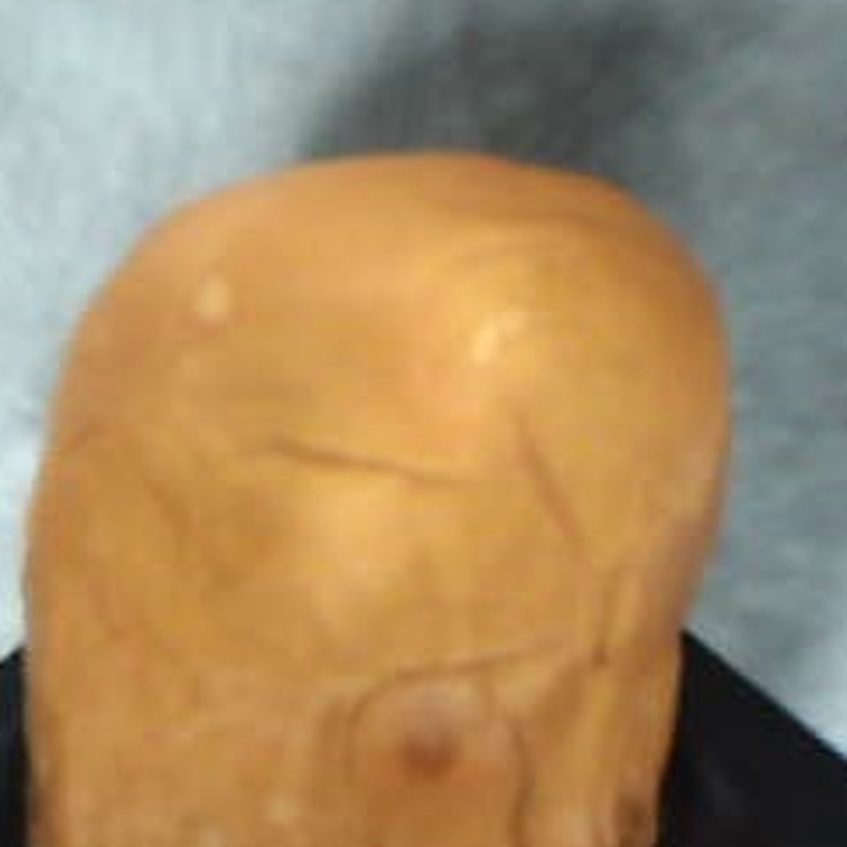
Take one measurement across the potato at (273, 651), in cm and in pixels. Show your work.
Actual span: about 4.2 cm
Edge pixels: (25, 650), (680, 655)
Span in pixels = sqrt((680 - 25)^2 + (655 - 650)^2) = 655 px
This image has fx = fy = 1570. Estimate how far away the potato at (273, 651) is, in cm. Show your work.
Distance = focal length * actual span / span in pixels = 1570 * 4.2 / 655 = 10.1 cm
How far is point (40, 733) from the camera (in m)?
0.104
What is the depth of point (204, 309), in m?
0.100
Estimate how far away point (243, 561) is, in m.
0.095
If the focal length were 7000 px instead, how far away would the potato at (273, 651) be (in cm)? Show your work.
Distance = focal length * actual span / span in pixels = 7000 * 4.2 / 655 = 44.9 cm
